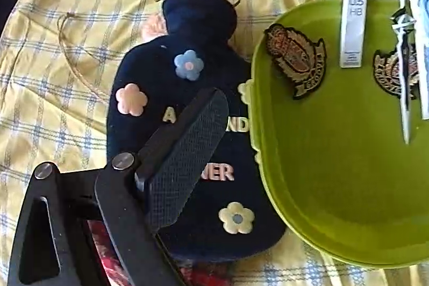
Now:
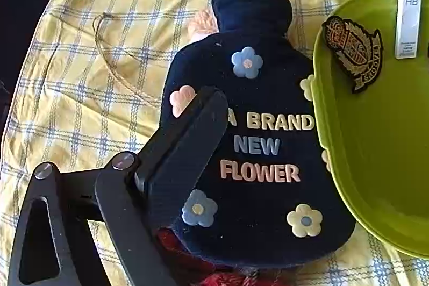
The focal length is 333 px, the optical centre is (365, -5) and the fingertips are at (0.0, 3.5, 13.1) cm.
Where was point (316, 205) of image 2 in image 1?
[248, 204]
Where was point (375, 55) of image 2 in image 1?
[318, 63]
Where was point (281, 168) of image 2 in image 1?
[216, 167]
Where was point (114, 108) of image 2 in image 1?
[73, 104]
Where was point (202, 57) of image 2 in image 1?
[147, 58]
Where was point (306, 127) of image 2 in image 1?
[241, 129]
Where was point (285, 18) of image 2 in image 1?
[229, 24]
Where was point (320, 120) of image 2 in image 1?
[254, 123]
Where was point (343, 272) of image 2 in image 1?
[278, 272]
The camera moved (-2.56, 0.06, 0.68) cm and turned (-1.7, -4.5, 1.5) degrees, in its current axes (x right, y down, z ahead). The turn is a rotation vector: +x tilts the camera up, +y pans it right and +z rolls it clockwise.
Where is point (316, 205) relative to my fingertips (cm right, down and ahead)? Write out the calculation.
In image 1: (248, 204)
Lens distortion: too large to triangulate
Estimated depth ≈ 16.2 cm
Right of the camera ≈ -2.8 cm
Down from the camera ≈ 12.1 cm
From the fingertips = (right, down, depth) - fingertips = (-2.8, 12.1, 16.2) - (0.0, 3.5, 13.1) = (-2.8, 8.6, 3.1) cm
If I closed now, would that point be between the fingertips? no
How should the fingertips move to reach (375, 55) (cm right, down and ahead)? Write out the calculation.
In image 1: (318, 63)
Lens distortion: small
Corrected for the turn = (318, 63) rotated by (1.7, 4.5, -1.5) degrees = (346, 53)
Shift in x = 346 - 375 = -29 px
Pixels from centre = 346 - 365 = -19 px
Depth = (focal length * move right - pixels from centre * move ahead) / shift = (333 * (-2.56) - (-19) * 0.68) / (-29) = (-852.48 - (-12.92)) / (-29) = -839.56 / (-29) = 29.0 cm
Right of the camera = (x - centre x) * depth / focal length = (375 - 365) * 29.0 / 333 = 0.9 cm
Down from the camera = (y - centre y) * depth / focal length = (55 - (-5)) * 29.0 / 333 = 5.2 cm
From the fingertips = (right, down, depth) - fingertips = (0.9, 5.2, 29.0) - (0.0, 3.5, 13.1) = (0.9, 1.7, 15.9) cm
If I closed now, would that point be between the fingertips? no
